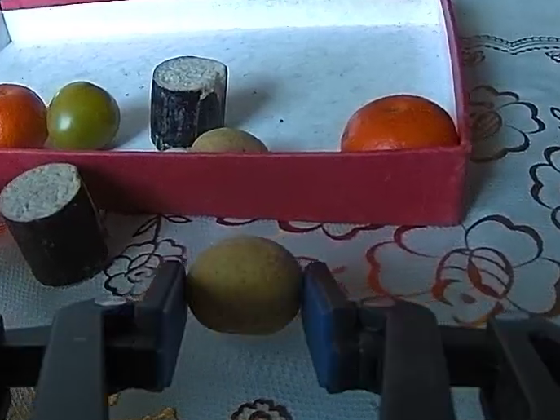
**Measuring sideways from the dark cut cylinder at [49, 212], which edge of the frame, left or right, could a ruler reach in the shortest distance?**
Left

**With the camera turning rightward, would whatever is at the centre of the current view leave the shot earlier or later than the green tomato at [81, 112]?**
Later

**Sweeping sideways from the photo's centre, which direction gets you to the edge without ever passing the green tomato at [81, 112], left or right?**
Right

**Scanning sideways across the image, starting from which edge, left or right, would the dark cut cylinder at [49, 212] turn up later?**
Right

